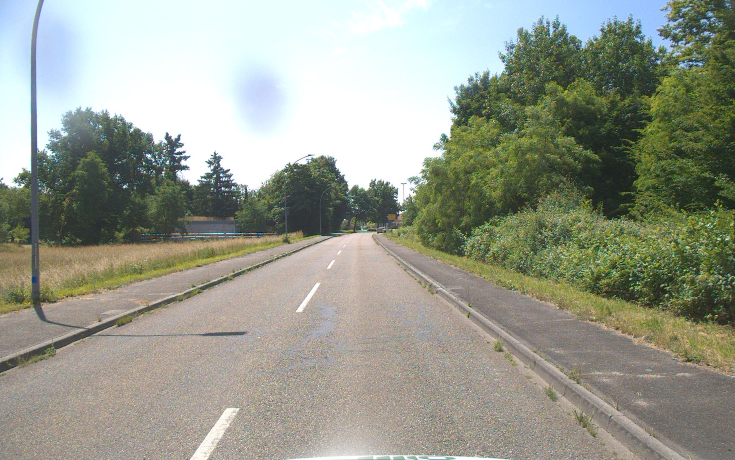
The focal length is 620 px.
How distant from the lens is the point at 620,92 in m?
44.6

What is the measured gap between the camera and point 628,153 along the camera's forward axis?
123 feet

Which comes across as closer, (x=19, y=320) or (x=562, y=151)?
(x=19, y=320)

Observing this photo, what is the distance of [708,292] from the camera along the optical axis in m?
10.9

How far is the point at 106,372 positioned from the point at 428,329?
4.54m

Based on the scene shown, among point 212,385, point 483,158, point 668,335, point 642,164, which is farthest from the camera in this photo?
point 483,158

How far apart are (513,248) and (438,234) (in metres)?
12.8

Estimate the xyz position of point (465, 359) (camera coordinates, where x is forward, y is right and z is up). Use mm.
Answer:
(7151, 1065, -1467)

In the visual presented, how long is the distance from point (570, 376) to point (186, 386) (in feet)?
12.3

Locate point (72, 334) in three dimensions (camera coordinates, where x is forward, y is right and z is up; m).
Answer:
(8.91, -4.34, -1.49)

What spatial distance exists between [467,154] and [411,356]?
100 feet

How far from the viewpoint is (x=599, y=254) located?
16914 mm

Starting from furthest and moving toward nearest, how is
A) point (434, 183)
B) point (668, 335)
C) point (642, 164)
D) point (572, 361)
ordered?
point (434, 183)
point (642, 164)
point (668, 335)
point (572, 361)

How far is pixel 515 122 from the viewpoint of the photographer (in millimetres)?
40095

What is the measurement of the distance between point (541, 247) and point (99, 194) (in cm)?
6960

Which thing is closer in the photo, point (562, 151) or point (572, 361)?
point (572, 361)

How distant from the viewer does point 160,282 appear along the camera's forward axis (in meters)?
17.2

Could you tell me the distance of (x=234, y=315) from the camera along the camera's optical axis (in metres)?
10.9

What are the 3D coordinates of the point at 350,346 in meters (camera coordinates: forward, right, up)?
(8.01, -0.30, -1.49)

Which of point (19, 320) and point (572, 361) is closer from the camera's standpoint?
point (572, 361)

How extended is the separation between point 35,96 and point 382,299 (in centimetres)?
813

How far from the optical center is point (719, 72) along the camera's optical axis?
2346cm

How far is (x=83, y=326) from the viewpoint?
976 centimetres
